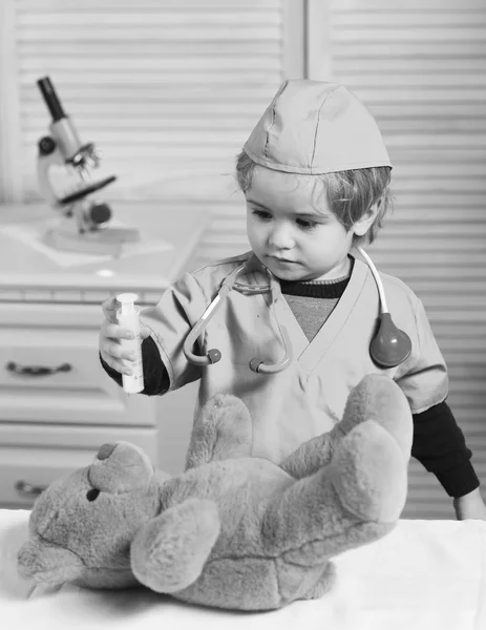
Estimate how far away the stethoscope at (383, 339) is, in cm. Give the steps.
Opposite edges: (183, 342), (409, 336)
True size ~ 23.3 cm
Size in pixels = sqrt((409 - 183)**2 + (342 - 336)**2) = 226 px
Focal length ~ 1750 px
Distance from the camera = focal length * true size / size in pixels = 1750 * 23.3 / 226 = 180.4 cm
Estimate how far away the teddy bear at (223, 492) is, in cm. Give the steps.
Opposite edges: (24, 542), (406, 490)
True size ~ 33.7 cm
Size in pixels = sqrt((406 - 24)**2 + (542 - 490)**2) = 386 px
Distance from the camera = focal length * true size / size in pixels = 1750 * 33.7 / 386 = 152.8 cm
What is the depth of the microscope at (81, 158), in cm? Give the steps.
Opposite edges: (39, 78), (109, 254)
True size ~ 28.3 cm
Size in pixels = sqrt((109 - 39)**2 + (254 - 78)**2) = 189 px
Distance from the camera = focal length * true size / size in pixels = 1750 * 28.3 / 189 = 262.0 cm
